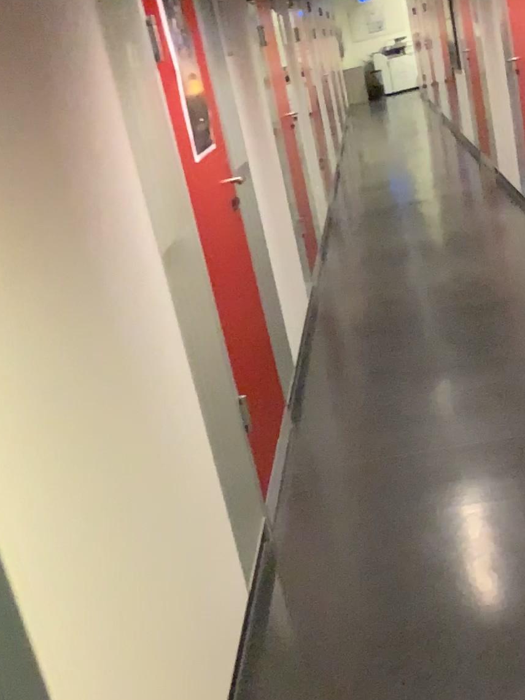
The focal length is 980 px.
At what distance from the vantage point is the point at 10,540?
130cm

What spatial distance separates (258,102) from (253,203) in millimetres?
943

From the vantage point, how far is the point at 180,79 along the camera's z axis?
3147mm

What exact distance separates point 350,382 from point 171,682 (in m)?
2.70

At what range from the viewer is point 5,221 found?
1.48 metres

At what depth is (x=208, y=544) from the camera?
238cm

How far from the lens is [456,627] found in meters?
2.48

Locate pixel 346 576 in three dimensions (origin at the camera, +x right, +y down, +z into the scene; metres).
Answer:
(0.25, 0.66, 2.84)

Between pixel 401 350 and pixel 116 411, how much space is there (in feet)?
9.90

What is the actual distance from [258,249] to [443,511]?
4.71 ft

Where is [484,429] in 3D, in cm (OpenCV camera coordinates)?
(82, 29, 364)

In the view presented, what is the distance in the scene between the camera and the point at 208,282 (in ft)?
9.96

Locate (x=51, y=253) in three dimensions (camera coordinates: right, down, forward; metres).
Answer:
(-0.35, -0.16, 1.64)

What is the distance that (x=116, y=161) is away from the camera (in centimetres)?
219

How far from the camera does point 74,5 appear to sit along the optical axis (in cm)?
207

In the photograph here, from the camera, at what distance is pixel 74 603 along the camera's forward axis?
1.48m
